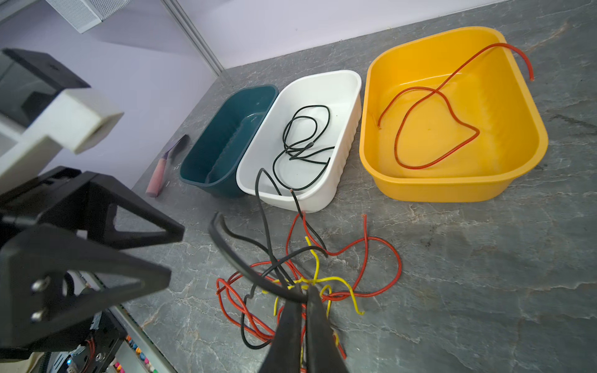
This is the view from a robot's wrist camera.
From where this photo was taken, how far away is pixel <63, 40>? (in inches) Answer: 20.5
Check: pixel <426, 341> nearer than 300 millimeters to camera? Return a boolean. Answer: true
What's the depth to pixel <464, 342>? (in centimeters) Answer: 18.6
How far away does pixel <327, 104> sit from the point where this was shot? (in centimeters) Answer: 42.2
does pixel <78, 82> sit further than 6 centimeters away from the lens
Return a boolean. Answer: true
